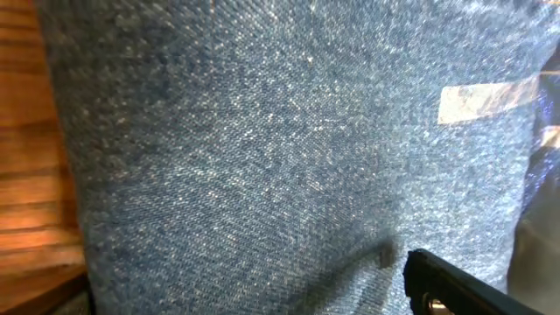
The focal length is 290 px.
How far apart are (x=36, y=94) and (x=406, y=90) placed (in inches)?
4.20

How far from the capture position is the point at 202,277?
2.85 inches

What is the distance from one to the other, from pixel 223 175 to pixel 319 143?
29 millimetres

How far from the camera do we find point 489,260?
0.124 meters

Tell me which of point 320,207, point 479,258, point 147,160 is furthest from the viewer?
point 479,258

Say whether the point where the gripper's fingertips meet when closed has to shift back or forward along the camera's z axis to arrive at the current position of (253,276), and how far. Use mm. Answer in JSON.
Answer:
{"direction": "back", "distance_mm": 18}

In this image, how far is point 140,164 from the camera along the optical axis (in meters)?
0.064

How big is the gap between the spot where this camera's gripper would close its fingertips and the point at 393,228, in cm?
4.2

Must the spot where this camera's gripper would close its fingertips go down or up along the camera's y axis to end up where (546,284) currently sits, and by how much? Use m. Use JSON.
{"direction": "down", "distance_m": 0.036}

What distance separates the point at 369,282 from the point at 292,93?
0.071m

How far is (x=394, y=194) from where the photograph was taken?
3.89 inches

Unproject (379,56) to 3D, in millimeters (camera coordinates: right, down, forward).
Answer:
(30, -31, 86)

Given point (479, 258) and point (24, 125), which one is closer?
point (24, 125)

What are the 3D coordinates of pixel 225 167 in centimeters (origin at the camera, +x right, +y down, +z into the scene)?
(-1.4, 0.2, 7.2)

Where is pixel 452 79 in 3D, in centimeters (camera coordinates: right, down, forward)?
(6.1, -2.9, 10.1)

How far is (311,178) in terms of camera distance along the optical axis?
8.3 cm

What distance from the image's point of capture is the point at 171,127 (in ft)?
0.214

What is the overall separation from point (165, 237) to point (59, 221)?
3.8 cm

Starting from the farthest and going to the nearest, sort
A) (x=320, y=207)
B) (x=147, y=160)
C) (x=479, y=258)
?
(x=479, y=258) > (x=320, y=207) > (x=147, y=160)

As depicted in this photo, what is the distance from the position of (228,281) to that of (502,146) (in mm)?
122

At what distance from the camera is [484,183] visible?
0.117 metres

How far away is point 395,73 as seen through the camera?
0.296ft

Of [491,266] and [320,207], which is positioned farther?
[491,266]

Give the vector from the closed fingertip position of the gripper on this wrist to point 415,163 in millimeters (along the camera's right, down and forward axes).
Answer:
(49, -32, 6)

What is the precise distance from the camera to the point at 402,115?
95 millimetres

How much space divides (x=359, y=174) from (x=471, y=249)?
0.071 m
